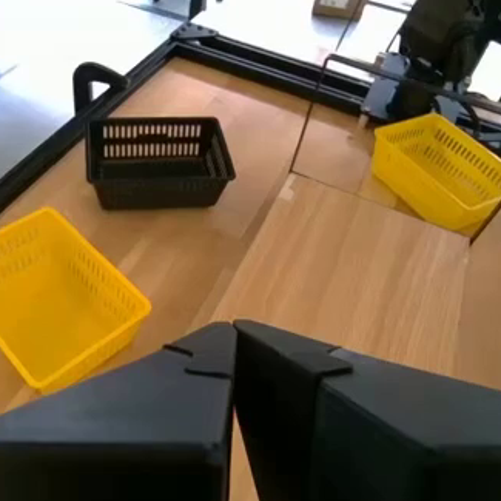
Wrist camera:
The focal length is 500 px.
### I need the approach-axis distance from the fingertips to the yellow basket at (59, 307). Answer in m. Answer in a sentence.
The forward offset of the yellow basket at (59, 307) from the gripper's fingertips along the gripper's axis is 0.323 m.

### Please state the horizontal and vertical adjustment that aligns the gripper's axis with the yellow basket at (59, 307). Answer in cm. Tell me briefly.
Move 12.4 cm to the left and 14.1 cm down.

